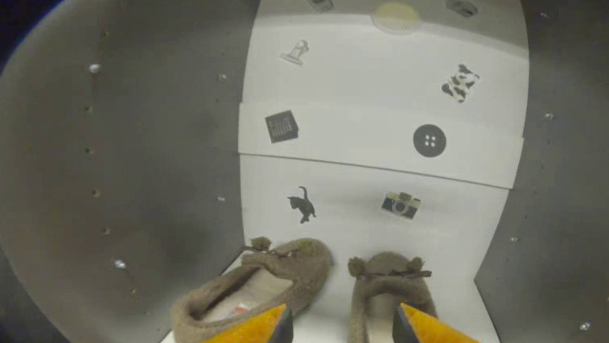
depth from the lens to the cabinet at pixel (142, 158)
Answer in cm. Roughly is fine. Around 18 cm
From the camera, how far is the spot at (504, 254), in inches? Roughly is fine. Around 9 in
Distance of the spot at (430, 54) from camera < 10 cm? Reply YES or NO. NO
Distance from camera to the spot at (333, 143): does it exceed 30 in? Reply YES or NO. NO
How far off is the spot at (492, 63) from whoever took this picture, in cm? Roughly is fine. Around 23 cm
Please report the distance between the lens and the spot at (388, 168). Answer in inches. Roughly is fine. Around 11 in
